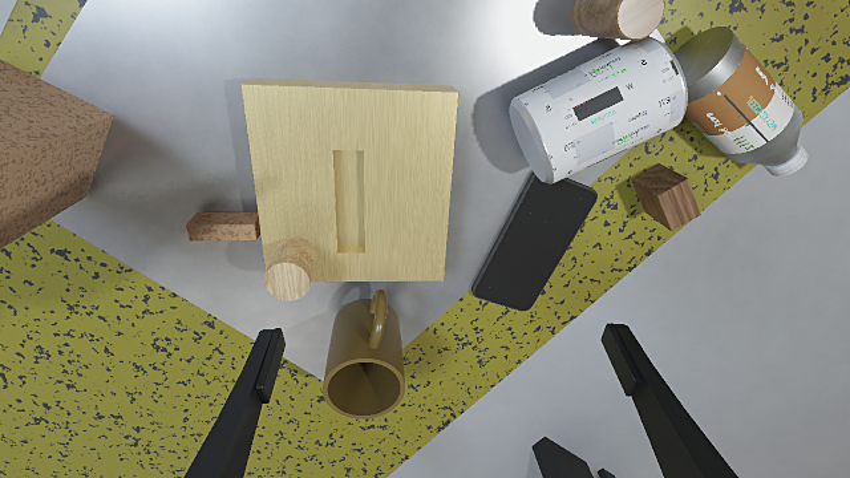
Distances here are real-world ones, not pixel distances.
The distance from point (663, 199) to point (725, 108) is 3.2 inches.
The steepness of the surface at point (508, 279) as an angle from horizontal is 0 deg.
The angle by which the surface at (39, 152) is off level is 90 deg.
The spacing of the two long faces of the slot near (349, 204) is 0.9 inches.
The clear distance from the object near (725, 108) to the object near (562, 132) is 0.2 inches.
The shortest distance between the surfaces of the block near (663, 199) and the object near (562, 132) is 2.0 inches.
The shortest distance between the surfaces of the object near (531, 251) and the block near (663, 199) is 1.4 inches.
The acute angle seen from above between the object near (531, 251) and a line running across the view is 68 deg.
